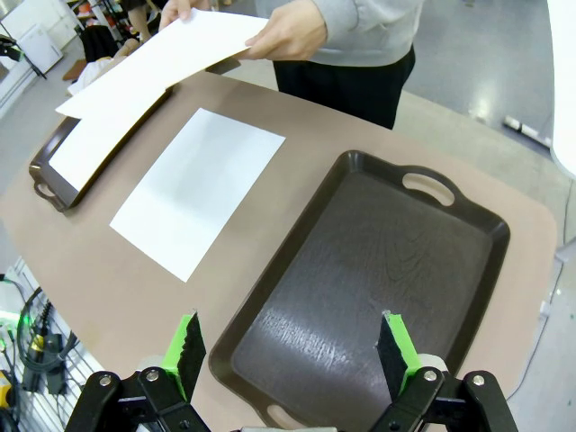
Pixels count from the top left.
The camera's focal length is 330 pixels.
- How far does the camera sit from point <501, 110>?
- That's 156.5 centimetres.
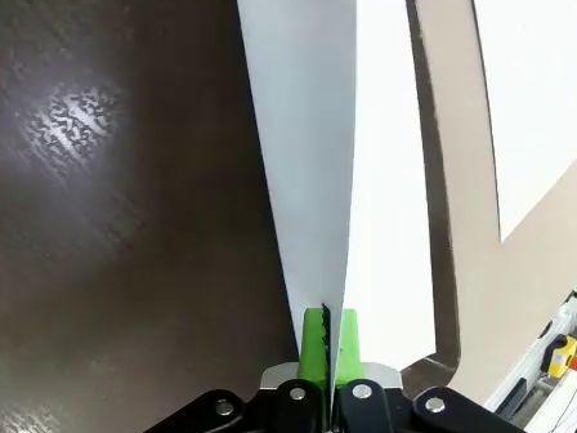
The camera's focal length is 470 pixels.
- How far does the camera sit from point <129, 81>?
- That's 16.0 centimetres.
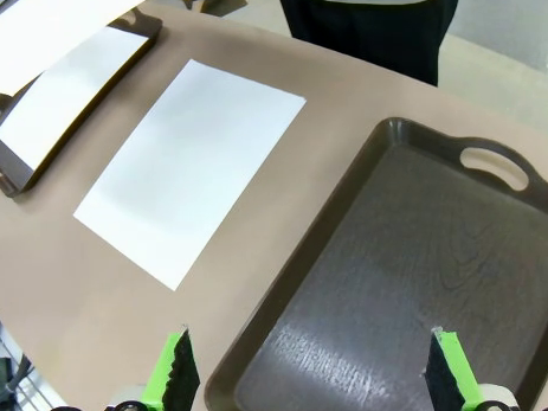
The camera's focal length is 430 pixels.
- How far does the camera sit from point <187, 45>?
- That's 66.3 centimetres.
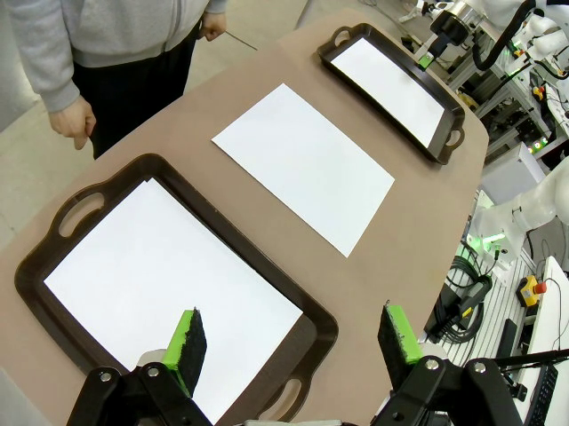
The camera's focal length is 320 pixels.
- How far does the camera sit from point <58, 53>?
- That's 37.1 centimetres.
